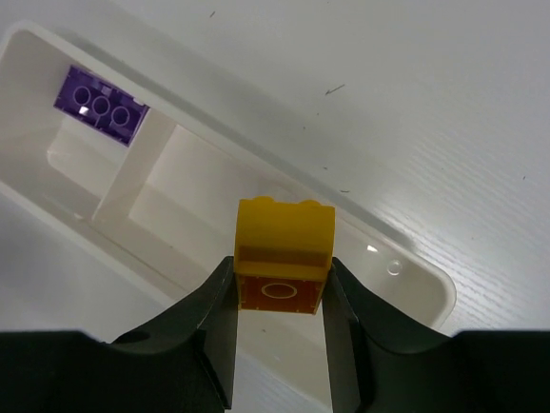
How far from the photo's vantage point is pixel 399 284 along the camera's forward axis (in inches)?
9.41

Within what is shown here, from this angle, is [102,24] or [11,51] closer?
[11,51]

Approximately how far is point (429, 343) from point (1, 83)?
0.895ft

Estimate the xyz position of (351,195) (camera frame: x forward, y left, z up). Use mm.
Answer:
(246, -51, 7)

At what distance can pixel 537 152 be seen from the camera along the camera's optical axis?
0.734ft

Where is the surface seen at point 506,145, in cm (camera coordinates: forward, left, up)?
(22.7, -14.5, 3.8)

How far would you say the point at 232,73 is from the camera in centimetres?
25.8

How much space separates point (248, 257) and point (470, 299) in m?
0.179

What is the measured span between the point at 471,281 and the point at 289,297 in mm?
154

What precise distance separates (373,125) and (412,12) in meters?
0.075

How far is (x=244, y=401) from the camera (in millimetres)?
268

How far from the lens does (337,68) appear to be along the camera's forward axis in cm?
24.4

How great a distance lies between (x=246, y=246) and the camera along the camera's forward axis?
0.402 ft

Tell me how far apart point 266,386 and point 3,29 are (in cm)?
33.1

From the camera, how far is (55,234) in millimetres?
290

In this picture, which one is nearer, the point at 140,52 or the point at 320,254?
the point at 320,254

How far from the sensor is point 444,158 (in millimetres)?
234

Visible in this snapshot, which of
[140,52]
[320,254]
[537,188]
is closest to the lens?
[320,254]

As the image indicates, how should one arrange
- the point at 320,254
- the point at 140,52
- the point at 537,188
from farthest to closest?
the point at 140,52, the point at 537,188, the point at 320,254

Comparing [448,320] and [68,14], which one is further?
[68,14]

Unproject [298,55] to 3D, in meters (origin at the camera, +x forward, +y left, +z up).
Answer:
(0.249, -0.016, 0.101)

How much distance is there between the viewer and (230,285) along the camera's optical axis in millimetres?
112

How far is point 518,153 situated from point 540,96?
37mm
